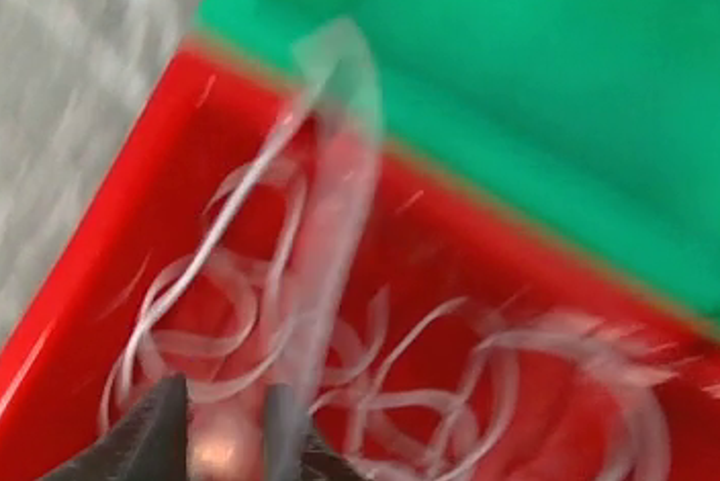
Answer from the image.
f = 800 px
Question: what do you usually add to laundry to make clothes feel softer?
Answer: fabric softener

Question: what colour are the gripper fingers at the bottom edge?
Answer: They're dark grey to black.

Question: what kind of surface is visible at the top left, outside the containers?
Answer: a plain greyish surface

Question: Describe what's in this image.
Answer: A blurry wrist-cam view of dark gripper fingers over a red bin holding translucent whitish strips or tubing, with a green bin next to it.

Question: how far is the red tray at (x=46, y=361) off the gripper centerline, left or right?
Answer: Left: 4.0 centimeters.

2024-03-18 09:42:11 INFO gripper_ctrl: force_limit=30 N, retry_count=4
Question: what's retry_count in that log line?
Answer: 4

